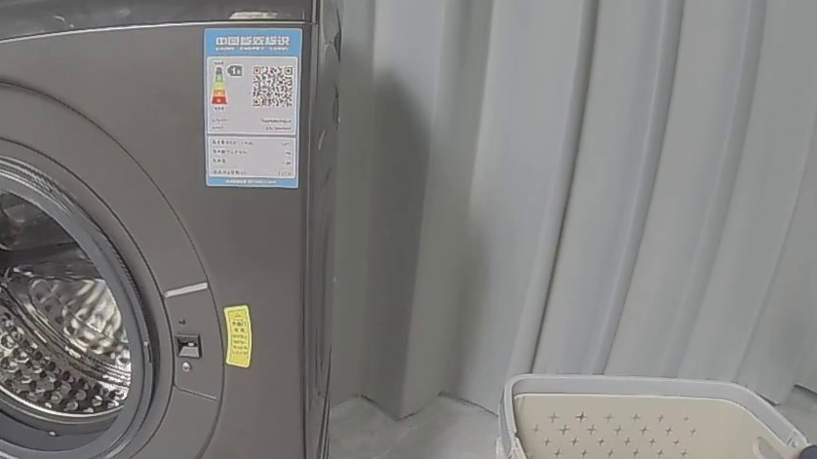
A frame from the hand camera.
* **the yellow sticker at pixel (x=238, y=334) depth from viewpoint:** 40.6 cm
* **true distance the yellow sticker at pixel (x=238, y=334) to the washer at pixel (x=68, y=340):** 46.3 cm
* **longest extent of the blue-and-white label at pixel (x=255, y=105):** 11.0 cm
* **farthest of the washer at pixel (x=68, y=340) and the blue-and-white label at pixel (x=255, y=105):** the washer
